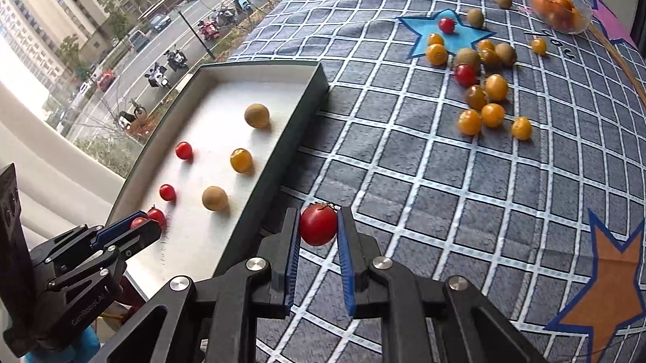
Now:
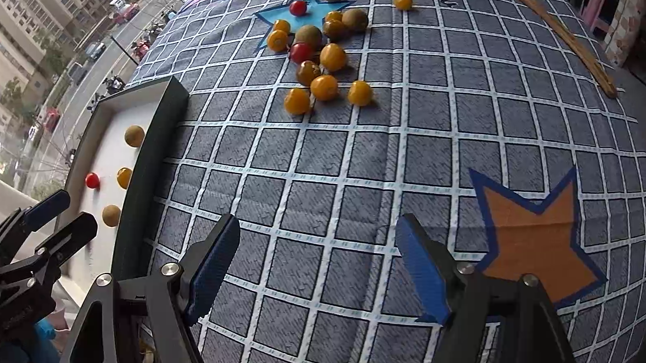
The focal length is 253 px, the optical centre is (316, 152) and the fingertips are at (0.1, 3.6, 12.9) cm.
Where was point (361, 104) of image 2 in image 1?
[521, 138]
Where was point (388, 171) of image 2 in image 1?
[540, 202]
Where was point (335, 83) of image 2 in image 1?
[503, 114]
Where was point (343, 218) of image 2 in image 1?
[508, 238]
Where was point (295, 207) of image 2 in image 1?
[469, 224]
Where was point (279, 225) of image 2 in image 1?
[452, 240]
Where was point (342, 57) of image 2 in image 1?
[505, 89]
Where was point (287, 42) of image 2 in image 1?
[446, 59]
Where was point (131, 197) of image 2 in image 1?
[262, 185]
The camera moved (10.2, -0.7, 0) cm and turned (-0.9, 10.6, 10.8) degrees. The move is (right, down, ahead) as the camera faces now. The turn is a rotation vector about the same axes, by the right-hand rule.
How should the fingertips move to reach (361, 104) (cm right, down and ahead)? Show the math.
Match in image 1: (521, 138)
Lens distortion: too large to triangulate
Depth ≈ 18.7 cm
Right of the camera ≈ 3.4 cm
Down from the camera ≈ -3.7 cm
From the fingertips = (right, down, depth) - fingertips = (3.4, -3.7, 18.7) - (0.1, 3.6, 12.9) = (3.3, -7.3, 5.8) cm
Is that point where the fingertips would close? no
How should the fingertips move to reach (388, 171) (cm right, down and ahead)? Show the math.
Match in image 1: (540, 202)
Lens distortion: too large to triangulate
Depth ≈ 16.5 cm
Right of the camera = (x - centre x) · depth / focal length = (388 - 316) · 16.5 / 253 = 4.7 cm
Down from the camera = (y - centre y) · depth / focal length = (171 - 152) · 16.5 / 253 = 1.2 cm
From the fingertips = (right, down, depth) - fingertips = (4.7, 1.2, 16.5) - (0.1, 3.6, 12.9) = (4.6, -2.4, 3.6) cm
Is that point where the fingertips would close? no
